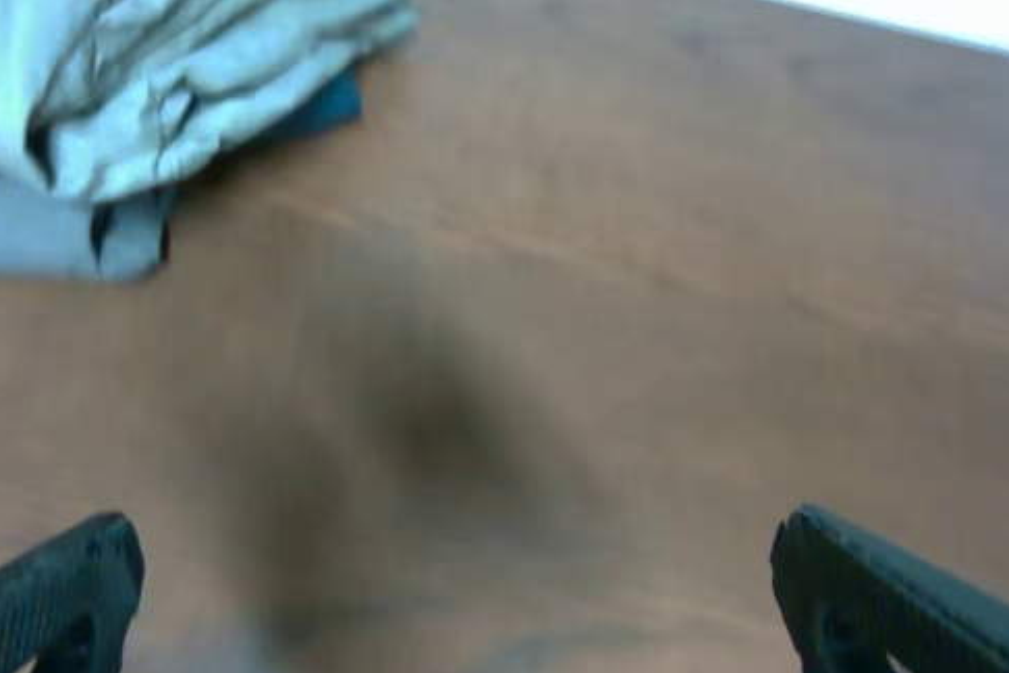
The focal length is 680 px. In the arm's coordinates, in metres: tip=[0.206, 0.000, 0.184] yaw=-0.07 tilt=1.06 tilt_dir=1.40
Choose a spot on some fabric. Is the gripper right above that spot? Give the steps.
Fabric: at (102, 55)
Where the gripper would land: below the picture
Offset right in the picture: about -0.131 m
Offset up in the picture: about 0.209 m
Picture right, in the arm's axes = (cos(yaw), sin(yaw)) = (cos(-0.07), sin(-0.07)) = (0.998, -0.070)
Picture up, in the arm's axes = (-sin(yaw), cos(yaw)) = (0.070, 0.998)
Move = offset right * picture right + offset up * picture up = -0.131 * (0.998, -0.070) + 0.209 * (0.070, 0.998) = (-0.116, 0.218) m
New position = tip + move = (0.206, 0.000) + (-0.116, 0.218) = (0.090, 0.218) m
Length of the move = sqrt((-0.116)^2 + 0.218^2) = 0.247 m
Lined up (within 0.02 m)? 0.247 >= 0.02, so no
